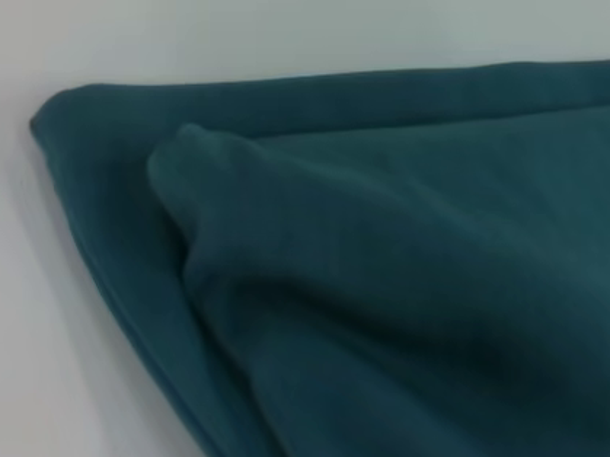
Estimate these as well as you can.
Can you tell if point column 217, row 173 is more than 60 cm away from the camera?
no

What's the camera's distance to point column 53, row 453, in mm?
196 mm

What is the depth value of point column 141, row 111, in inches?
9.8 in

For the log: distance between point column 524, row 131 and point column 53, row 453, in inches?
7.6 in

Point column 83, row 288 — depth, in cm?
21.9 cm

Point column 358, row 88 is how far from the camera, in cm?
29.2 cm

